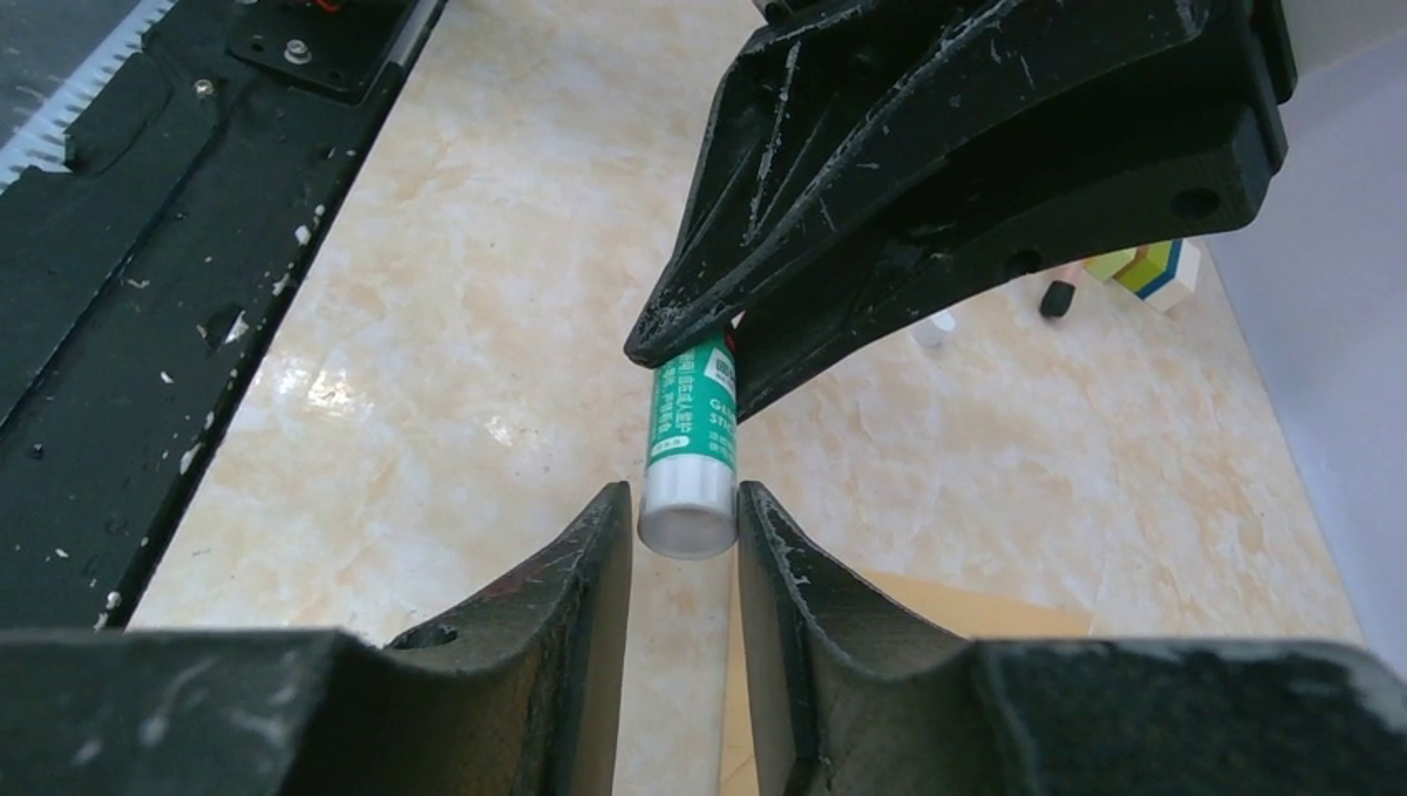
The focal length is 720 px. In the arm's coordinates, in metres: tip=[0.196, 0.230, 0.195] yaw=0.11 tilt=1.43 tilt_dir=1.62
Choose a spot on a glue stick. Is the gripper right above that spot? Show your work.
Glue stick: at (691, 456)
Spot straight below the gripper: (684, 501)
Gap right in the picture ~ -0.004 m
Gap up in the picture ~ 0.004 m
Picture right, in the arm's axes = (cos(yaw), sin(yaw)) = (cos(0.11), sin(0.11)) = (0.994, 0.110)
Picture up, in the arm's axes = (-sin(yaw), cos(yaw)) = (-0.110, 0.994)
Move = gap right * picture right + gap up * picture up = -0.004 * (0.994, 0.110) + 0.004 * (-0.110, 0.994) = (-0.004, 0.004) m
Target = tip + move = (0.196, 0.230) + (-0.004, 0.004) = (0.192, 0.234) m
Distance to move = sqrt((-0.004)**2 + 0.004**2) = 0.006 m
Lined up (within 0.02 m)? 0.006 < 0.02, so yes
